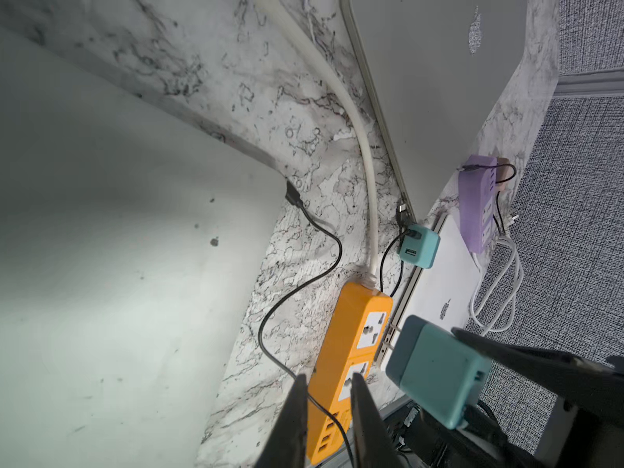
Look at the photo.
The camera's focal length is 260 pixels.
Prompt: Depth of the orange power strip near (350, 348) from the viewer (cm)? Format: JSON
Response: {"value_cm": 22.1}

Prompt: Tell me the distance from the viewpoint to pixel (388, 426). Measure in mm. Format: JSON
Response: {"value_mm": 411}

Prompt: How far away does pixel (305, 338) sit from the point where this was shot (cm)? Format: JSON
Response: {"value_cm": 22.5}

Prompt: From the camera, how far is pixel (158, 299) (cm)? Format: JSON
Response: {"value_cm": 12.3}

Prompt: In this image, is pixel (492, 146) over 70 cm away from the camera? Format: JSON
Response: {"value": false}

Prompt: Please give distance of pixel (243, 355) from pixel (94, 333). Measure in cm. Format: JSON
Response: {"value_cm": 9.5}

